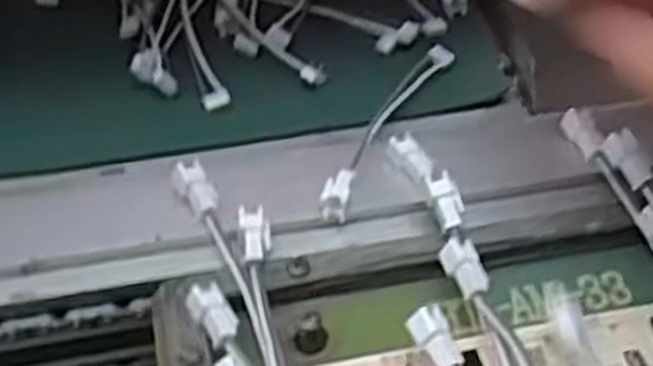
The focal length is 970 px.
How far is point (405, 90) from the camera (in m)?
0.34
